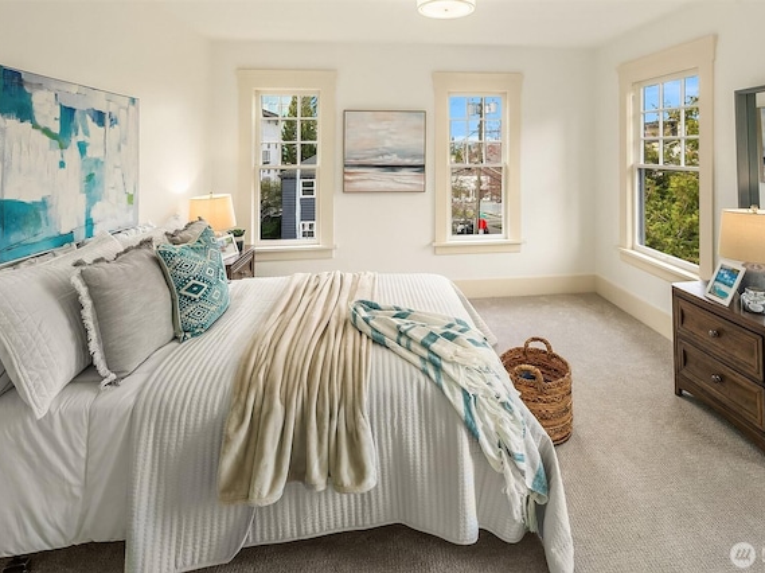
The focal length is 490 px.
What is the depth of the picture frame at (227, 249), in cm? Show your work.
Edges: (222, 234), (232, 263)
True span ≈ 23.4 cm
Span in the image = √((232 - 222)² + (263 - 234)²) = 31 px
Distance = focal length × true span / span in the image = 490 × 23.4 / 31 = 369.9 cm
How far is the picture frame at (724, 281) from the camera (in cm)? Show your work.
Edges: (734, 263), (715, 302)
True span ≈ 22.6 cm
Span in the image = √((734 - 715)² + (302 - 263)²) = 43 px
Distance = focal length × true span / span in the image = 490 × 22.6 / 43 = 257.5 cm
